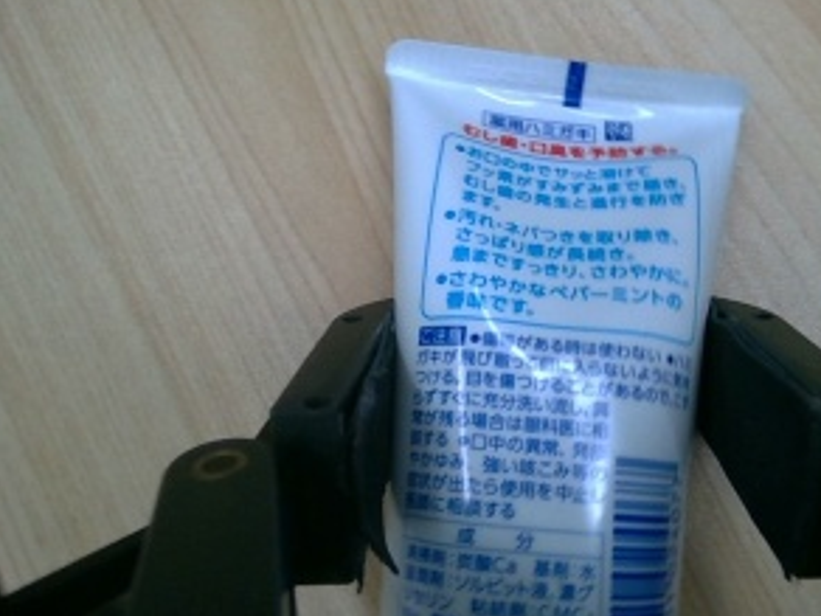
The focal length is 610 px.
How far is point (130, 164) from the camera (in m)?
0.112
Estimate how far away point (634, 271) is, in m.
0.080
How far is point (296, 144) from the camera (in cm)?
11.3
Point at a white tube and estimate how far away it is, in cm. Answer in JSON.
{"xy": [560, 203], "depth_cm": 8.1}
